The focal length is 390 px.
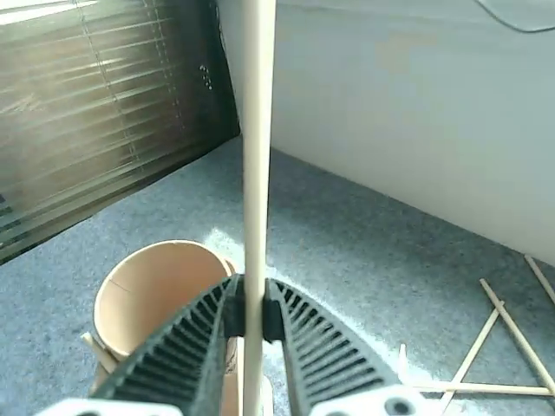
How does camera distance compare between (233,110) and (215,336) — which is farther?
(233,110)

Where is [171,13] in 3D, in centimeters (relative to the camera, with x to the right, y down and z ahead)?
(-16.4, -27.8, 55.8)

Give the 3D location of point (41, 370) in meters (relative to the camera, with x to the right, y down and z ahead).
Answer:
(-0.245, 0.161, 0.390)

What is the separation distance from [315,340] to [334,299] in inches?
12.68

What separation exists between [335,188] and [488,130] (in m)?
0.217

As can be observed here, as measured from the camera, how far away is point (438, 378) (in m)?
0.337

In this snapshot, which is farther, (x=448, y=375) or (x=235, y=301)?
(x=448, y=375)

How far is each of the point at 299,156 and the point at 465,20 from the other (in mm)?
327

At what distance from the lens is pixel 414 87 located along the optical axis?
423mm

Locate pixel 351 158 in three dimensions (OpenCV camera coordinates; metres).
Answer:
(0.091, -0.072, 0.551)

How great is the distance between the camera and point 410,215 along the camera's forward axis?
0.495m

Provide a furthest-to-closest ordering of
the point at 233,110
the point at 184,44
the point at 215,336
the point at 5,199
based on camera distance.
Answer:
1. the point at 233,110
2. the point at 184,44
3. the point at 5,199
4. the point at 215,336

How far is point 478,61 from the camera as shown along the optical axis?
1.184 feet

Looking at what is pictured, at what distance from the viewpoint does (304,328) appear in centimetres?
10.3

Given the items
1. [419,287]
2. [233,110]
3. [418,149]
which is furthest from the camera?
[233,110]

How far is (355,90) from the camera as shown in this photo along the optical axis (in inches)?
18.97

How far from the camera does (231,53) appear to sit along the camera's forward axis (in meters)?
0.613

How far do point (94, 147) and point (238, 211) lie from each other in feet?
0.759

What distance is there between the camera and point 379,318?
0.388 meters

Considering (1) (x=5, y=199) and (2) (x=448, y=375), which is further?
(1) (x=5, y=199)

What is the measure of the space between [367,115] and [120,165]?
1.235 ft

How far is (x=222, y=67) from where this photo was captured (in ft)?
2.107

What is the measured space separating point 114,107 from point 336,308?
419mm
